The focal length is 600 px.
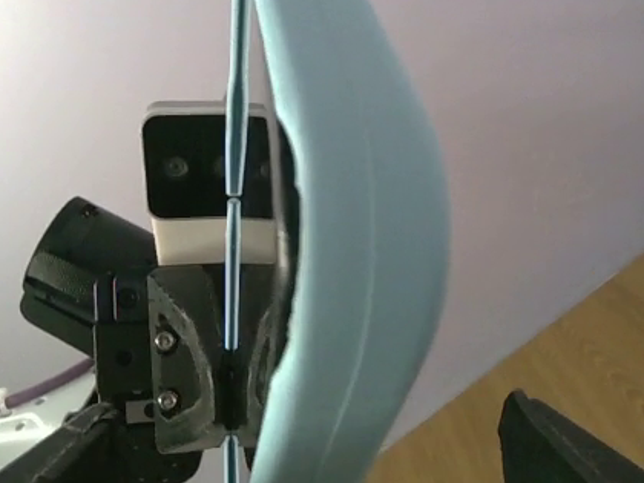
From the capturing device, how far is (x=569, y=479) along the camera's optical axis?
76 millimetres

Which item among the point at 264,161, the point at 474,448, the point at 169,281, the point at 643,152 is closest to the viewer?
the point at 169,281

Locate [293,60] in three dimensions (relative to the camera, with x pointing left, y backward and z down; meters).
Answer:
(0.002, -0.050, -0.015)

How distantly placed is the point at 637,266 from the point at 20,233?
68.7cm

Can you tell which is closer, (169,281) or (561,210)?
(169,281)

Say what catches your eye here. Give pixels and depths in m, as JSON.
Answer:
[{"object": "case", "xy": [359, 241], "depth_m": 0.042}]

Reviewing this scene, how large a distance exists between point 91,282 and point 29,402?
0.442 ft

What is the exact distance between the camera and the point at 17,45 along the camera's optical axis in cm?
59.6

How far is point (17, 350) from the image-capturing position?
0.72 m

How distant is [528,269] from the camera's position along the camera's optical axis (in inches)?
28.64

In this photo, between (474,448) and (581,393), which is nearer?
(581,393)

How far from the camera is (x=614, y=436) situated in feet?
1.74

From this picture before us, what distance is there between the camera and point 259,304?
0.625ft

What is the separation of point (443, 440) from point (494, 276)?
0.659 ft

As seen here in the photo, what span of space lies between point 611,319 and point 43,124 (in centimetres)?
63.3

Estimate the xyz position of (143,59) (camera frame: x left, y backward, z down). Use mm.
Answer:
(184, -610, -188)

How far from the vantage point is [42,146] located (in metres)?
0.63

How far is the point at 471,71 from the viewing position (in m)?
0.64
